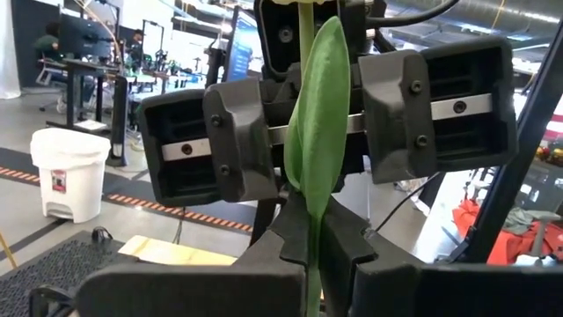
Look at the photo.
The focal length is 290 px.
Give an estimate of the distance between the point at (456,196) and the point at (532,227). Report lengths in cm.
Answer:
Best guess: 122.5 centimeters.
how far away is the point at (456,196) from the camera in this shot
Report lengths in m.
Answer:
About 3.317 meters from the camera.
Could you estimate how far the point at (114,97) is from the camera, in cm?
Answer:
Estimated at 304.5 centimeters.
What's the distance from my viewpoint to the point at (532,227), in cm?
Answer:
210.7 centimeters.
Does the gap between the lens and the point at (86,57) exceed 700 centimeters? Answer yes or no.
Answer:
No.
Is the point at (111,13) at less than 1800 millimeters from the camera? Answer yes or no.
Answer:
No.
